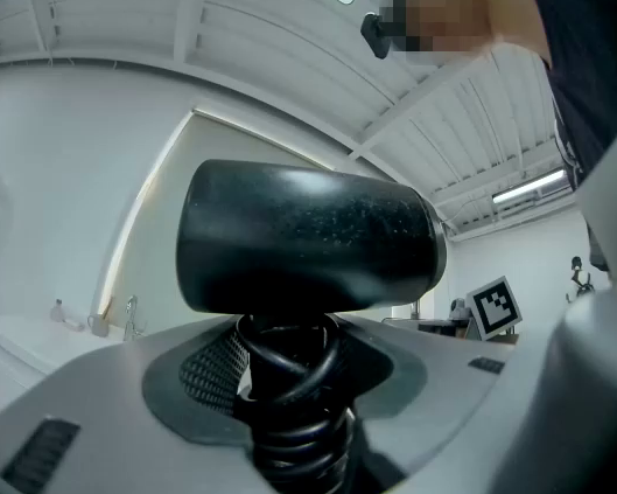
What distance is the spot at pixel (298, 197) from the camera at (cm)? Reply in plain English.
The camera's distance to the spot at pixel (298, 197) comes out to 7.5 cm.
So how far is the spot at pixel (324, 216) from the spot at pixel (421, 130) (cm)? Reply in plain English.
Between the spot at pixel (324, 216) and the spot at pixel (421, 130), the distance is 245.9 cm.
Estimate depth: the spot at pixel (421, 130). Answer in cm. Reply in plain English.
Measured from the camera, the spot at pixel (421, 130) is 165.4 cm away.
